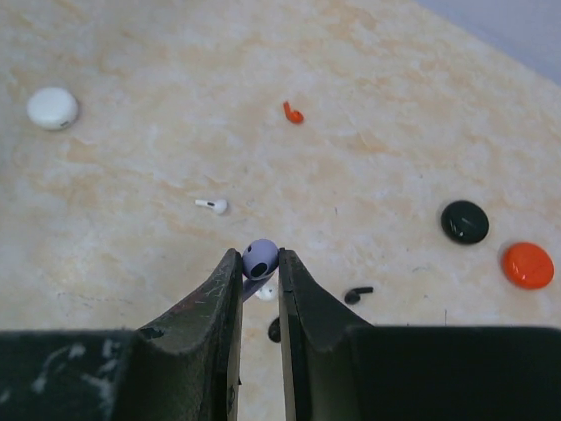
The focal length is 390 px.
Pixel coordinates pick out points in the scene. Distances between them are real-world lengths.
The distance separating the spot at (3, 119) and the spot at (467, 193) is roughly 20.4 inches.
From the lens, the spot at (467, 193) is about 17.4 inches away.
The scene depth at the spot at (59, 242) is 14.7 inches.
Looking at the spot at (20, 230) and the spot at (336, 331), the one further back is the spot at (20, 230).
The picture puts the spot at (370, 147) at a depth of 17.8 inches.
From the lens, the spot at (3, 119) is about 16.4 inches away.
